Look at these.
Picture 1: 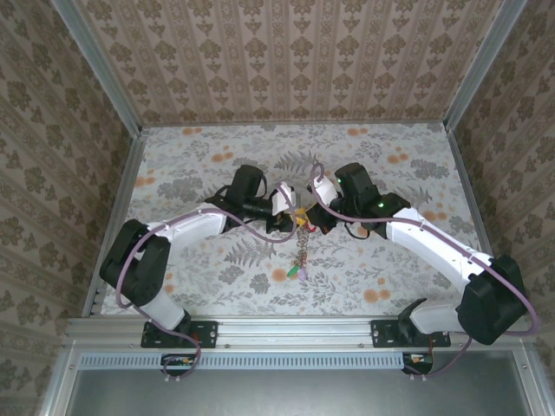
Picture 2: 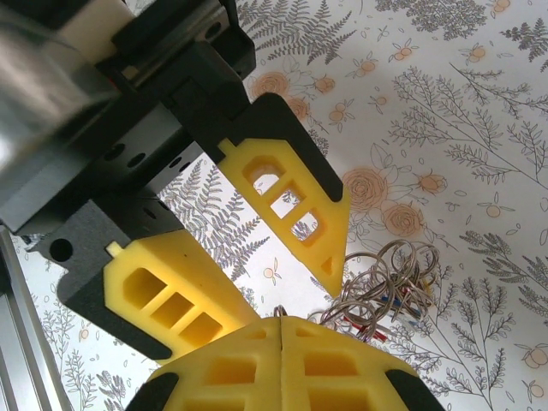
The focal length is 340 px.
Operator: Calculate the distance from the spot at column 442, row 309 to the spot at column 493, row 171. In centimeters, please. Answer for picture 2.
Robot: 11.5 centimeters.
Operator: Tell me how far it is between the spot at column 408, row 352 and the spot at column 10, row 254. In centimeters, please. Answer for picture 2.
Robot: 40.4 centimeters.
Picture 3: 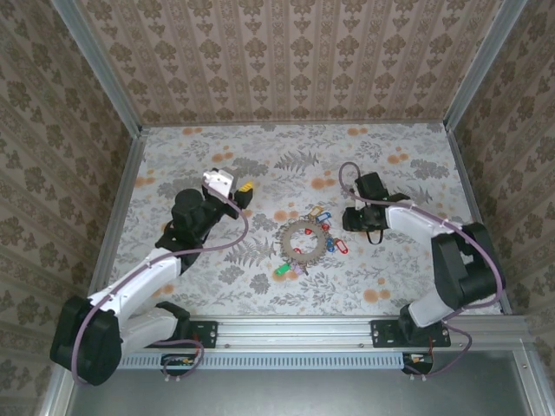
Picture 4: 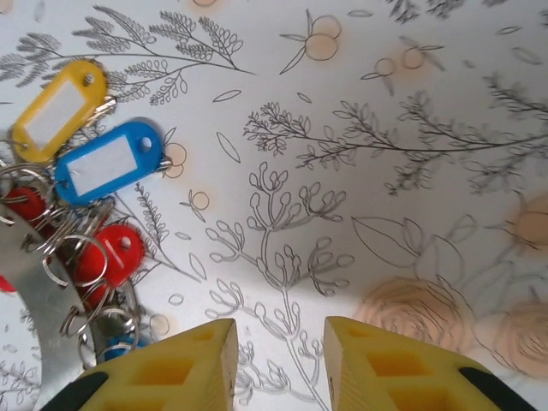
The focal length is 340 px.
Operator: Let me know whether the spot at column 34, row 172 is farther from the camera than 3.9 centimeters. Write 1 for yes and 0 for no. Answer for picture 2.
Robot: 1
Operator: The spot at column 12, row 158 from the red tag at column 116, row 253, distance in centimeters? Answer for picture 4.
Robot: 6.6 centimeters.
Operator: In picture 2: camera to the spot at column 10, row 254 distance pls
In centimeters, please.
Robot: 35.9 centimeters.
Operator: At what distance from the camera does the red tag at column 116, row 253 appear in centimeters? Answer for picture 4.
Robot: 13.2 centimeters.
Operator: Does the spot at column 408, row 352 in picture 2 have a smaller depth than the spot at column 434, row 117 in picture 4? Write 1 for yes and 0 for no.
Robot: 0
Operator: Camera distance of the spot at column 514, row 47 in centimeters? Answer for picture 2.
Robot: 28.9 centimeters.
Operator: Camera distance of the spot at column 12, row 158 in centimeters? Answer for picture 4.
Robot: 14.4 centimeters.
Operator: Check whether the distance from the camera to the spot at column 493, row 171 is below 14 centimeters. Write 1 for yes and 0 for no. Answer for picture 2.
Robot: 0
